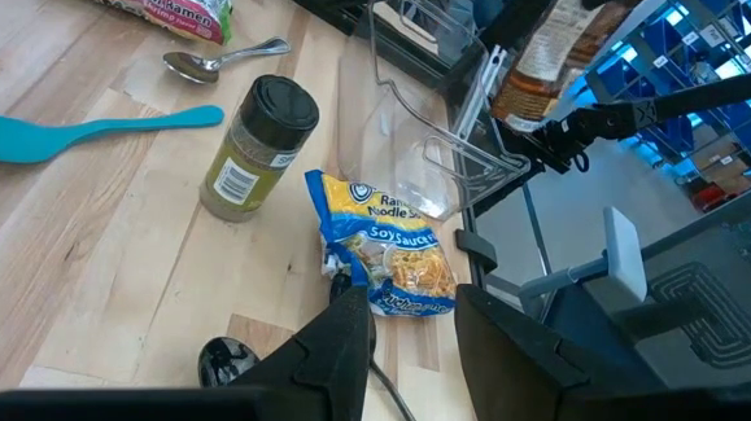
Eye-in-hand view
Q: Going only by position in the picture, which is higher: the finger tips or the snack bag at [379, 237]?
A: the snack bag at [379, 237]
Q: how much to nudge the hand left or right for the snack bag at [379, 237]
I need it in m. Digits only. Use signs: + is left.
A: 0.012
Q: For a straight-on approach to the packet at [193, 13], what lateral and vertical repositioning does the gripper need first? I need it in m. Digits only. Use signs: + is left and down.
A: 0.173, -0.110
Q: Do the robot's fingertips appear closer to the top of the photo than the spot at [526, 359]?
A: yes
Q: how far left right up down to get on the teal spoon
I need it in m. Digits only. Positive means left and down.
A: 0.228, -0.022
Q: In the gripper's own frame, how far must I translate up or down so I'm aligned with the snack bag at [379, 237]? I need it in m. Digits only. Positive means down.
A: 0.063
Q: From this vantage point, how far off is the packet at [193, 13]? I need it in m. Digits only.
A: 0.362
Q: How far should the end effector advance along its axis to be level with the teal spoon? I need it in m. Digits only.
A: 0.148
